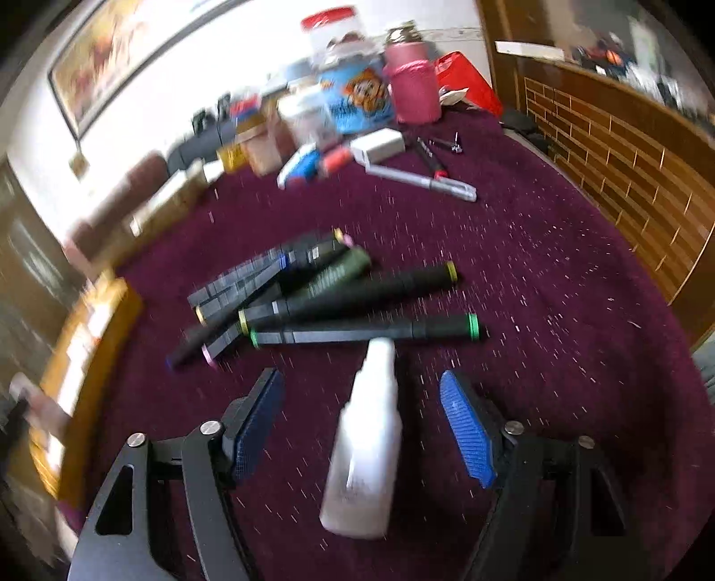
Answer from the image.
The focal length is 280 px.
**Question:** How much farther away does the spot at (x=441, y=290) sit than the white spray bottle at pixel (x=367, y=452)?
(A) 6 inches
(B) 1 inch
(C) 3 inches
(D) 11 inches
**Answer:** (C)

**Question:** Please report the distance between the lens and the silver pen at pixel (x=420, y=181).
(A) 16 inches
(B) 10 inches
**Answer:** (B)

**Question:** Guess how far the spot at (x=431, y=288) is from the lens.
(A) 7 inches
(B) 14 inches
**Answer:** (A)

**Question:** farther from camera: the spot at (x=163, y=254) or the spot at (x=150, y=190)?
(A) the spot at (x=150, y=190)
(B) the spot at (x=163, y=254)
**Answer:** (A)

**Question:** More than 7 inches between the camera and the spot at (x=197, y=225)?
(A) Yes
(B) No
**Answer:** (A)

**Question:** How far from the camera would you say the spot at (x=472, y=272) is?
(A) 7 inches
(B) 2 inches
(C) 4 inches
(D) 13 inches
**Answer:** (A)

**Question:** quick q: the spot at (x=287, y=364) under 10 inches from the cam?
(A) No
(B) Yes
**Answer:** (B)

